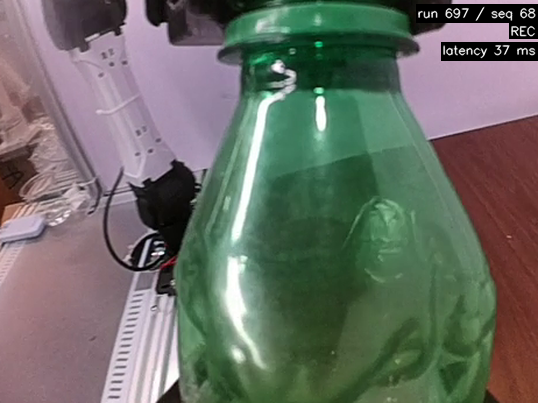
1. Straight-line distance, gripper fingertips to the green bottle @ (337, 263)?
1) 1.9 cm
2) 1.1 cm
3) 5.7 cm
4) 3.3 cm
3) 5.7 cm
